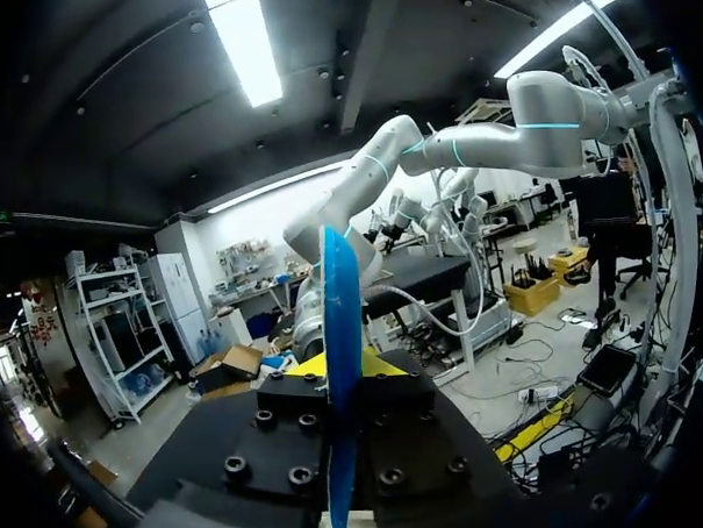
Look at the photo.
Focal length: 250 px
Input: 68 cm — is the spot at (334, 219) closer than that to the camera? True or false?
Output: true
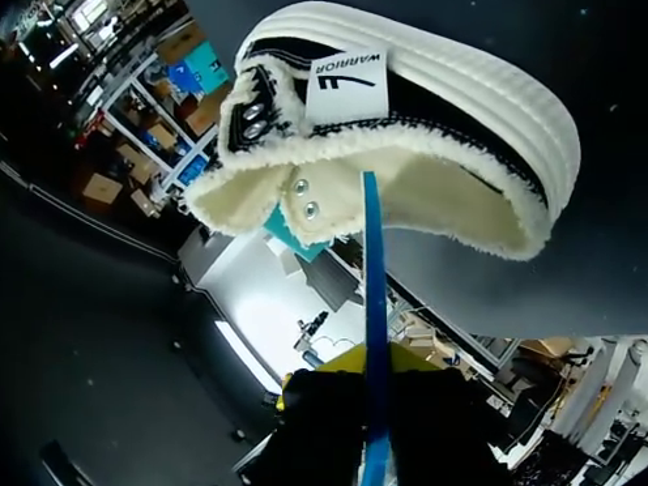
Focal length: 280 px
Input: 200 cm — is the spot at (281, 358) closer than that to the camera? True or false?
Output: false
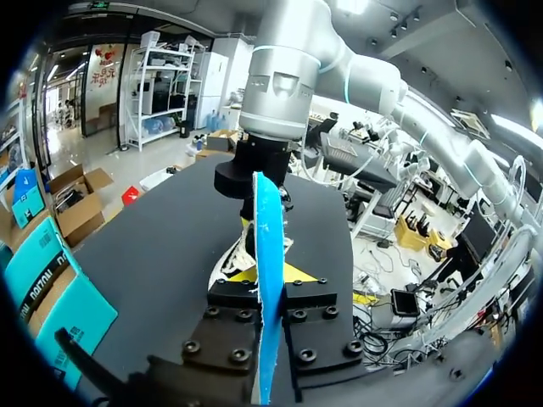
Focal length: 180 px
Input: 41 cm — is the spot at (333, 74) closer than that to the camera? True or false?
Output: true
